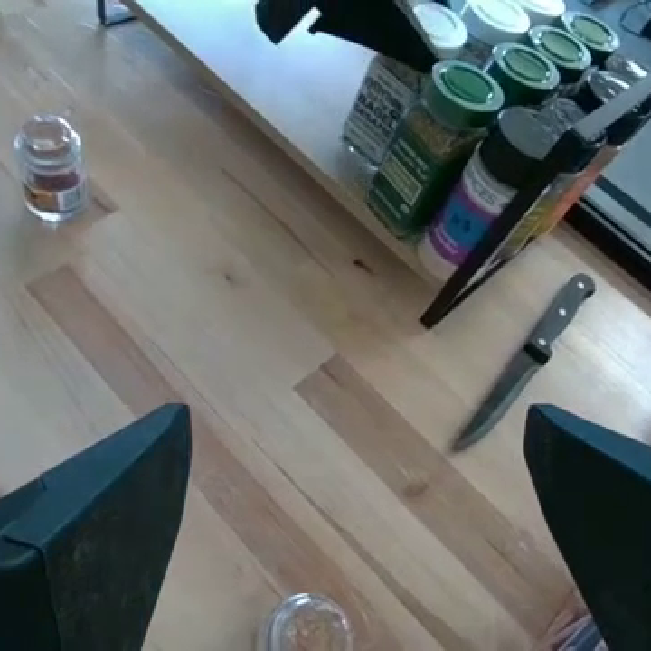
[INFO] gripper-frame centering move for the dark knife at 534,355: right by 156 mm / down by 114 mm
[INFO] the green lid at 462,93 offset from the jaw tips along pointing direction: 257 mm
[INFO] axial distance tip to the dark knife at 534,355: 299 mm
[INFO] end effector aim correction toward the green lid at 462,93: right by 76 mm / up by 64 mm
